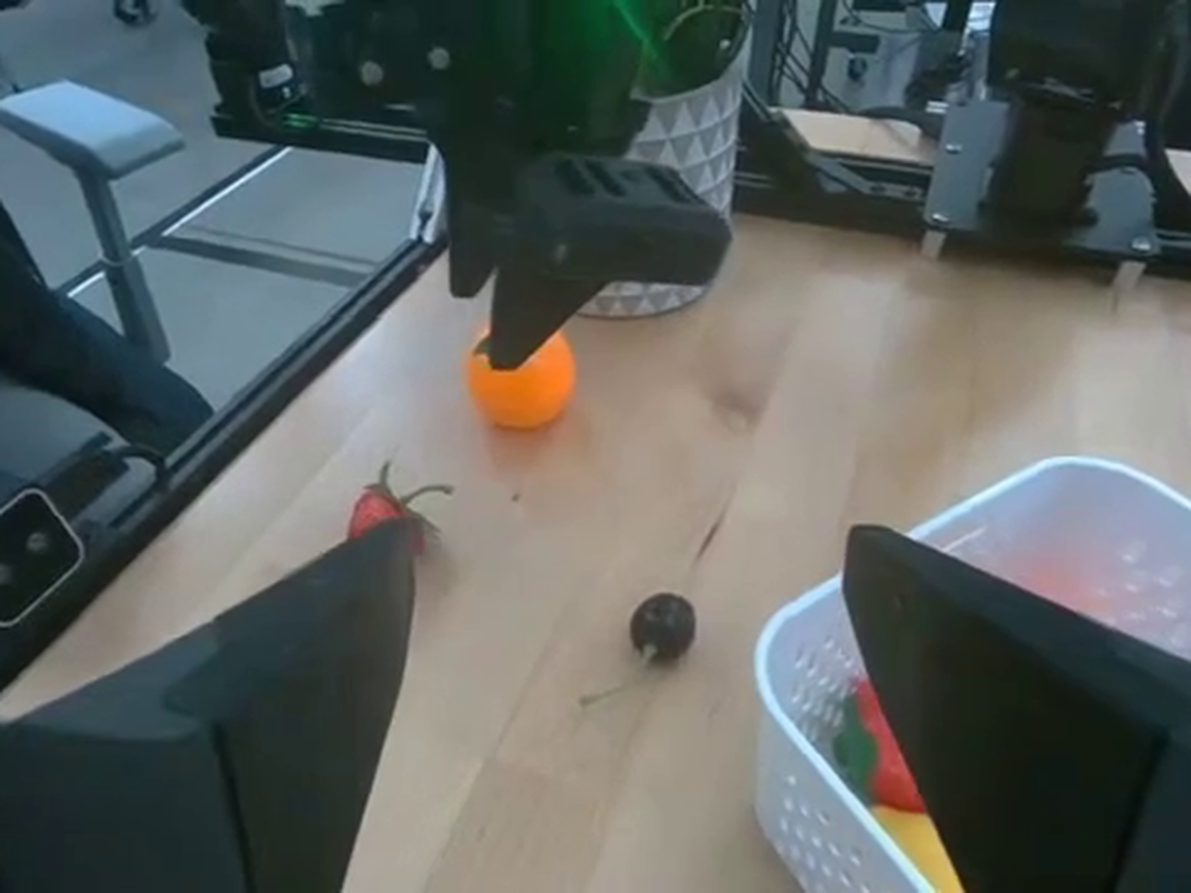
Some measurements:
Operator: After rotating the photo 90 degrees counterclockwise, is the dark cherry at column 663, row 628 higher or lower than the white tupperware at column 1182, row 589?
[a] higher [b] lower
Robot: b
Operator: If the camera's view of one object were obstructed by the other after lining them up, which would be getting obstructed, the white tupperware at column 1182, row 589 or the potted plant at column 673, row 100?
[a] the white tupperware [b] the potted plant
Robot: b
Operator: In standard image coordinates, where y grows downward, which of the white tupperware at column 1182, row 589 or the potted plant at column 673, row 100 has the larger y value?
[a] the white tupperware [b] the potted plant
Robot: a
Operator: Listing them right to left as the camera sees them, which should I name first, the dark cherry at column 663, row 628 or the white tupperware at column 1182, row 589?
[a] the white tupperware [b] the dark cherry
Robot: a
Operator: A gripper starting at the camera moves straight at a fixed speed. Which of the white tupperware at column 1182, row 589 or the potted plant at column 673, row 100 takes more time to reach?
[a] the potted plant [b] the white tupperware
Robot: a
